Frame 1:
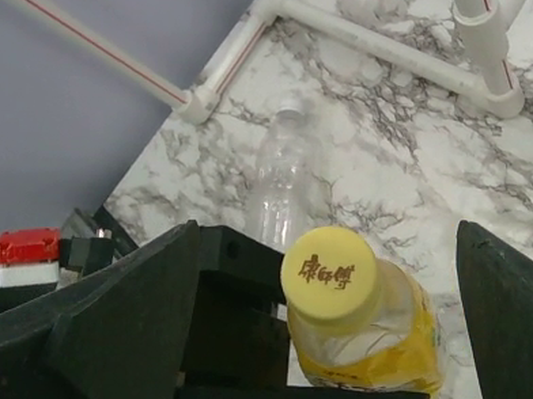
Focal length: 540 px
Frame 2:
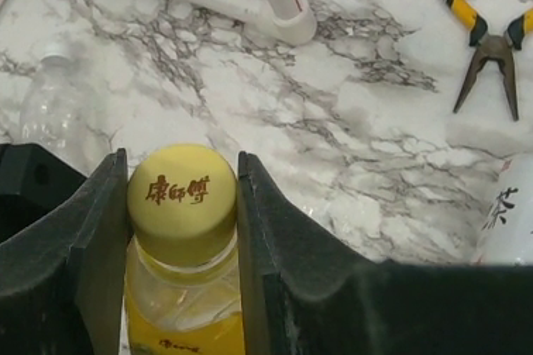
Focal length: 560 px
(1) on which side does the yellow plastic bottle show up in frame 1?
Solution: right
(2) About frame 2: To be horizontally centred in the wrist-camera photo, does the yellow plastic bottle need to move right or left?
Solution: right
